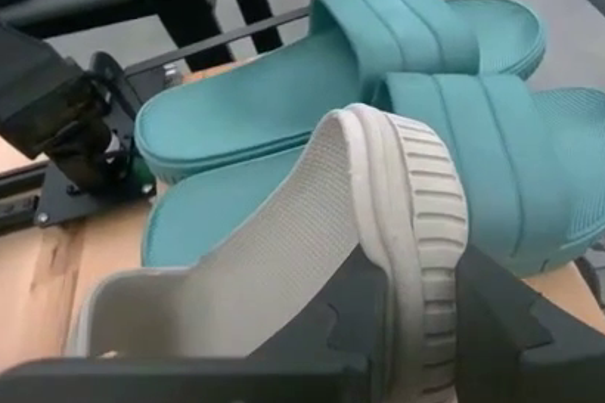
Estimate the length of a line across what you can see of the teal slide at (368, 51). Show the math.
Actual size ≈ 25.6 cm
Opposite edges: (137, 121), (522, 6)
Size in the image = √((522 - 137)² + (121 - 6)²) = 402 px
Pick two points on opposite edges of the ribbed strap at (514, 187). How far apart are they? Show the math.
Actual size ≈ 10.0 cm
Opposite edges: (437, 76), (558, 249)
Size in the image = √((558 - 437)² + (249 - 76)²) = 211 px
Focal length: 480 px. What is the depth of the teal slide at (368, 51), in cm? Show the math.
Depth = focal length · actual size / size in the image = 480 · 25.6 / 402 = 30.6 cm
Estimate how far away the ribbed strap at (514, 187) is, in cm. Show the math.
Depth = focal length · actual size / size in the image = 480 · 10.0 / 211 = 22.7 cm
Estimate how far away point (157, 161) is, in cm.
27.6
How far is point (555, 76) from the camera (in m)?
1.734
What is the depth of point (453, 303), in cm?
9.0
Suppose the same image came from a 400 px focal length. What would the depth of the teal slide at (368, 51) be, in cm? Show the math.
Depth = focal length · actual size / size in the image = 400 · 25.6 / 402 = 25.5 cm
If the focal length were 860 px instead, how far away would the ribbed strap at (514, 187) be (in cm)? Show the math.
Depth = focal length · actual size / size in the image = 860 · 10.0 / 211 = 40.8 cm
